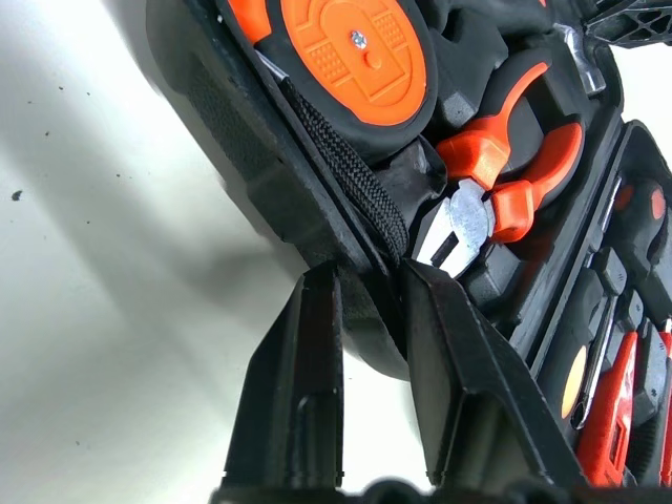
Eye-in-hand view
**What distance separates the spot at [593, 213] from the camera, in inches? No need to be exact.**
Around 7 in.

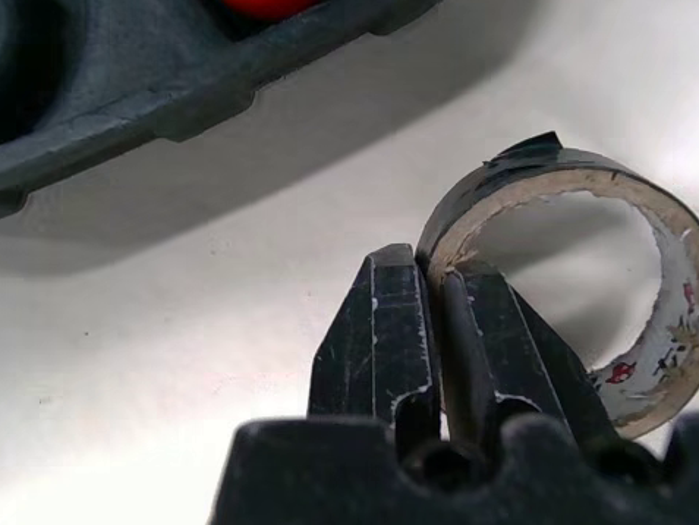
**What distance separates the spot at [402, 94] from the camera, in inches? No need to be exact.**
Around 4 in.

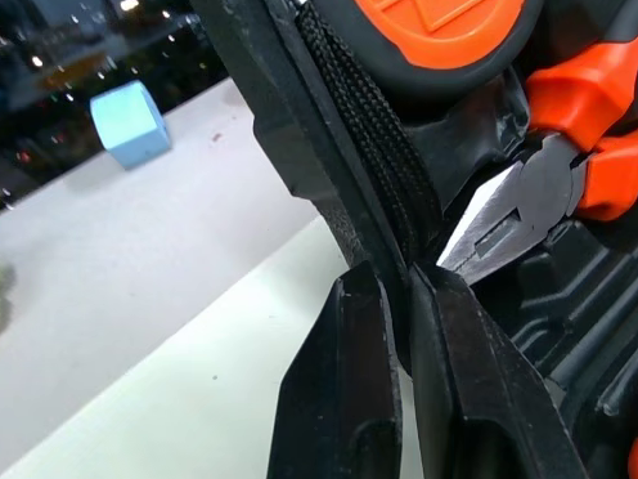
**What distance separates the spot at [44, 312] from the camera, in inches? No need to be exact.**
Around 11 in.

